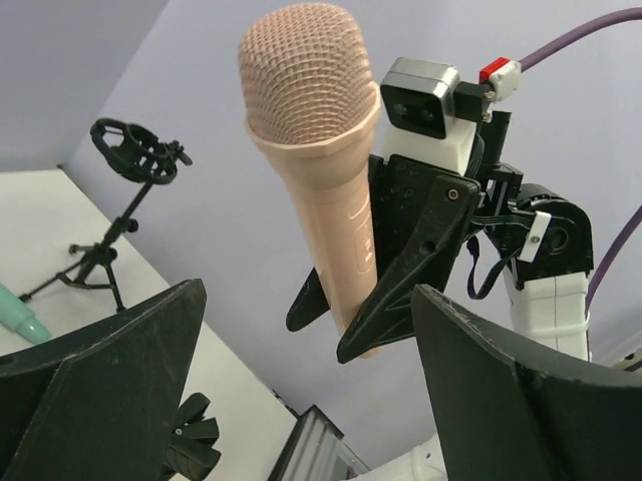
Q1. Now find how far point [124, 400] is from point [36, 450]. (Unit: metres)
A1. 0.025 metres

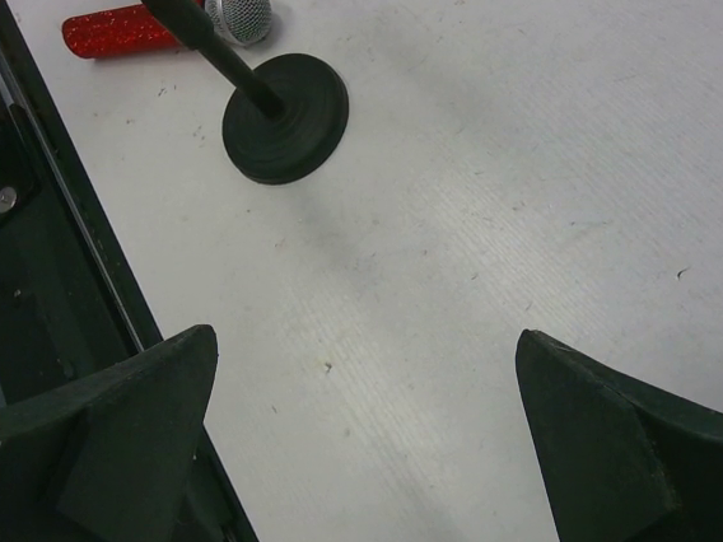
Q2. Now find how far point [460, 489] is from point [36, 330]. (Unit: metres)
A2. 0.401 metres

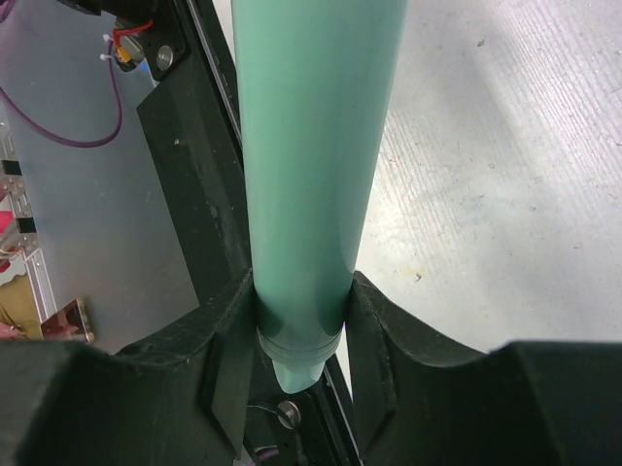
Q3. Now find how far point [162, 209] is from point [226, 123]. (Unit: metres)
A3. 0.151 metres

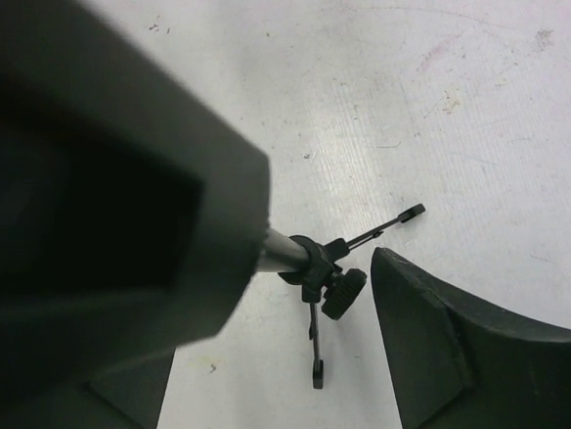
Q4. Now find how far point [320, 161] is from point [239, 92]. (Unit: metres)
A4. 0.098 metres

